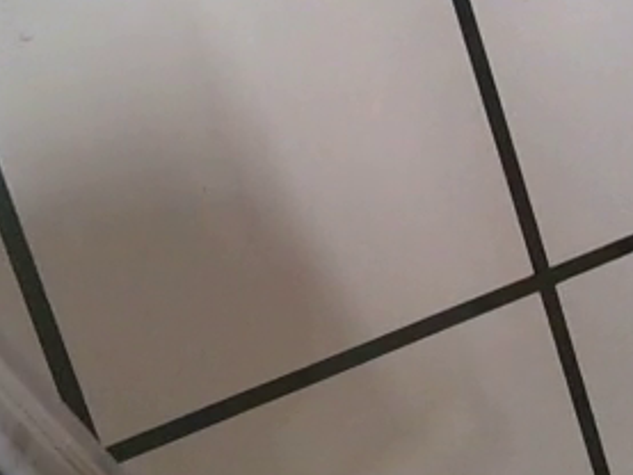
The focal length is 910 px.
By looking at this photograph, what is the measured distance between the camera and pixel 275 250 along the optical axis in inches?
7.11

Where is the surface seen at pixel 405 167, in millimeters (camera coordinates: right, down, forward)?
(19, -14, 187)

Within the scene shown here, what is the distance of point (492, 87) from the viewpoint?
0.191 meters

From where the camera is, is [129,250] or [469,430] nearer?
[129,250]

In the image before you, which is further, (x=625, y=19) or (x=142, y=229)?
(x=625, y=19)

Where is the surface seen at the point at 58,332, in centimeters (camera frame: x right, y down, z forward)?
(-4.8, 1.8, 17.0)

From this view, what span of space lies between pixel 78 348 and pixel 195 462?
0.032 meters

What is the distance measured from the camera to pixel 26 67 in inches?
6.55

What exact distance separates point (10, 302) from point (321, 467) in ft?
0.227

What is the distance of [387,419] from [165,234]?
0.060 metres

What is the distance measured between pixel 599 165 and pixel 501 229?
0.028 meters

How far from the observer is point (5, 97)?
166 millimetres

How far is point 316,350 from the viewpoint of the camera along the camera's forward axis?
18.4 centimetres

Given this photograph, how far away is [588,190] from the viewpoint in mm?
198

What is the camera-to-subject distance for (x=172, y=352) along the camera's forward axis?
176 mm

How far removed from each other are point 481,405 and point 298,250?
5.3 centimetres

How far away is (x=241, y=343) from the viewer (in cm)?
18.0

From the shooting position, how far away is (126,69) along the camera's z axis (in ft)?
0.561

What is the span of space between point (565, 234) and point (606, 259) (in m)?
0.012

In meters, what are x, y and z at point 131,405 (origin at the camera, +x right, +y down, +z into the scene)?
(-0.035, 0.032, 0.175)

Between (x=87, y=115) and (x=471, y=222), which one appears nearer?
(x=87, y=115)
